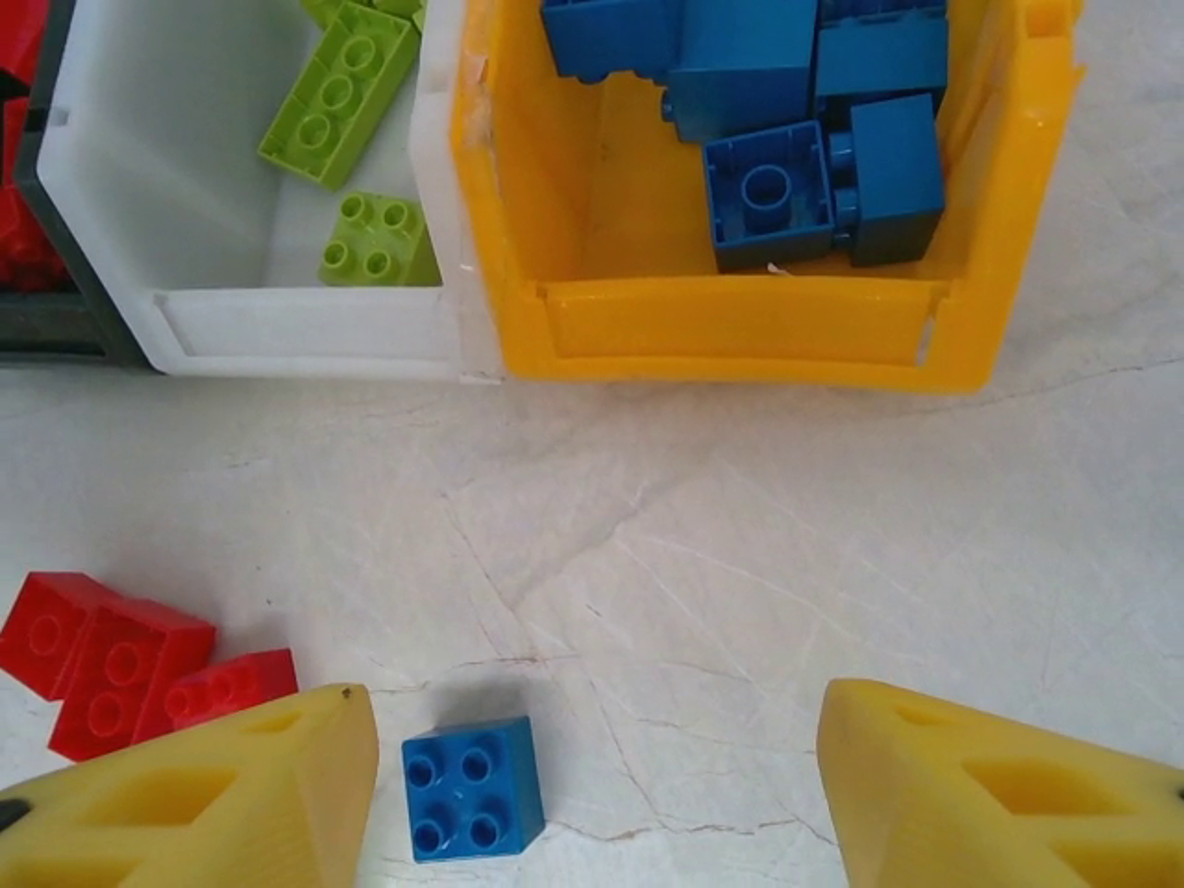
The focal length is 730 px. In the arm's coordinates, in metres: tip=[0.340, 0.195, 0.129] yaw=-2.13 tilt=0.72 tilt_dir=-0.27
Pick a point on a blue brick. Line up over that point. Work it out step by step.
Blue brick: at (470, 776)
Going straight down, the gripper lands at: (694, 664)
Offset right in the picture ≈ -0.058 m
Offset up in the picture ≈ -0.028 m
Picture right, in the arm's axes = (cos(yaw), sin(yaw)) = (cos(-2.13), sin(-2.13)) = (-0.531, -0.848)
Picture up, in the arm's axes = (-sin(yaw), cos(yaw)) = (0.848, -0.531)
Move = offset right · picture right + offset up · picture up = -0.058 · (-0.531, -0.848) + (-0.028) · (0.848, -0.531) = (0.007, 0.064) m
Goal = tip + move = (0.340, 0.195) + (0.007, 0.064) = (0.347, 0.259) m
Length of the move = √(0.007² + 0.064²) = 0.064 m
Lined up to begin with (within 0.02 m)? 0.064 ≥ 0.02, so no
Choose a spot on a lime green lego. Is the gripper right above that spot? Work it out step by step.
Lime green lego: at (343, 93)
Going straight down, the gripper lands at: (694, 664)
Offset right in the picture ≈ -0.114 m
Offset up in the picture ≈ 0.193 m
Picture right, in the arm's axes = (cos(yaw), sin(yaw)) = (cos(-2.13), sin(-2.13)) = (-0.531, -0.848)
Picture up, in the arm's axes = (-sin(yaw), cos(yaw)) = (0.848, -0.531)
Move = offset right · picture right + offset up · picture up = -0.114 · (-0.531, -0.848) + 0.193 · (0.848, -0.531) = (0.224, -0.006) m
Goal = tip + move = (0.340, 0.195) + (0.224, -0.006) = (0.564, 0.189) m
Length of the move = √(0.224² + (-0.006)²) = 0.224 m
Lined up (within 0.02 m)? 0.224 ≥ 0.02, so no
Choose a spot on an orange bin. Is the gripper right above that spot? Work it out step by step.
Orange bin: at (585, 195)
Going straight down, the gripper lands at: (694, 664)
Offset right in the picture ≈ -0.026 m
Offset up in the picture ≈ 0.140 m
Picture right, in the arm's axes = (cos(yaw), sin(yaw)) = (cos(-2.13), sin(-2.13)) = (-0.531, -0.848)
Picture up, in the arm's axes = (-sin(yaw), cos(yaw)) = (0.848, -0.531)
Move = offset right · picture right + offset up · picture up = -0.026 · (-0.531, -0.848) + 0.140 · (0.848, -0.531) = (0.133, -0.052) m
Goal = tip + move = (0.340, 0.195) + (0.133, -0.052) = (0.473, 0.143) m
Length of the move = √(0.133² + (-0.052)²) = 0.143 m
Lined up (within 0.02 m)? 0.143 ≥ 0.02, so no
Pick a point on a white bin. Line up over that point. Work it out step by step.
White bin: at (204, 239)
Going straight down, the gripper lands at: (694, 664)
Offset right in the picture ≈ -0.149 m
Offset up in the picture ≈ 0.132 m
Picture right, in the arm's axes = (cos(yaw), sin(yaw)) = (cos(-2.13), sin(-2.13)) = (-0.531, -0.848)
Picture up, in the arm's axes = (-sin(yaw), cos(yaw)) = (0.848, -0.531)
Move = offset right · picture right + offset up · picture up = -0.149 · (-0.531, -0.848) + 0.132 · (0.848, -0.531) = (0.191, 0.056) m
Goal = tip + move = (0.340, 0.195) + (0.191, 0.056) = (0.531, 0.251) m
Length of the move = √(0.191² + 0.056²) = 0.199 m
Lined up to begin with (within 0.02 m)? 0.199 ≥ 0.02, so no
